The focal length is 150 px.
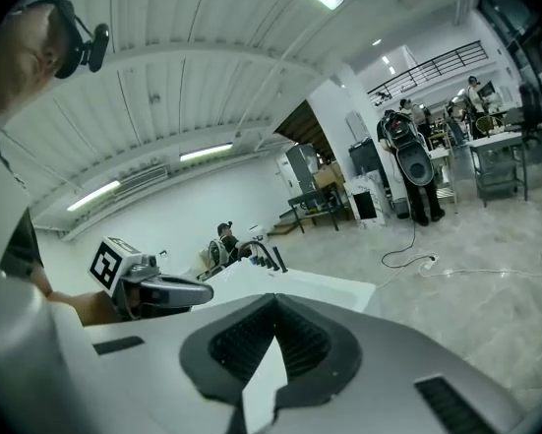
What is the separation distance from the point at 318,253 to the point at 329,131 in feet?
7.426

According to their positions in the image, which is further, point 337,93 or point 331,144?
point 337,93

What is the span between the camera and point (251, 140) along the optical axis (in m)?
3.690

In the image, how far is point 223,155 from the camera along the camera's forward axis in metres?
3.917

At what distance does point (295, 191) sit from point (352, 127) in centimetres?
240.6

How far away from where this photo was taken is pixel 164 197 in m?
3.312

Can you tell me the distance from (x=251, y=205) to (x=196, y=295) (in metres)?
4.158

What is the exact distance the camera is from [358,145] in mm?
2260

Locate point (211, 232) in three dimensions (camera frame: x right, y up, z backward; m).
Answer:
(-1.549, -0.408, -3.749)

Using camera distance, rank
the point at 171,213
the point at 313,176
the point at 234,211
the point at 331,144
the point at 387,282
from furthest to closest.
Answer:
the point at 234,211 → the point at 171,213 → the point at 313,176 → the point at 331,144 → the point at 387,282

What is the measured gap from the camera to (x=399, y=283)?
912 millimetres

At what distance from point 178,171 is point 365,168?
166.37 inches

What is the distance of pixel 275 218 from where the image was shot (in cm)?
458.7

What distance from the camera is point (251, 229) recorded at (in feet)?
13.194

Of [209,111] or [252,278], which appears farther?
[209,111]

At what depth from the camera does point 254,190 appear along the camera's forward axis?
436.2 cm

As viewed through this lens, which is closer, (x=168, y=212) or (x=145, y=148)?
(x=145, y=148)

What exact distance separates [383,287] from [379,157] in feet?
6.965

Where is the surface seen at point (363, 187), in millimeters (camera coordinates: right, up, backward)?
(1298, 423, -1871)

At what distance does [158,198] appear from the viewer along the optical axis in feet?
10.634

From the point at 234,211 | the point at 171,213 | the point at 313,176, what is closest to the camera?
the point at 313,176

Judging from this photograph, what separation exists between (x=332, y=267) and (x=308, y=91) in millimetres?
2986

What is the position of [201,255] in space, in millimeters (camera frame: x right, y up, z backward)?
(-1585, -862, -3143)
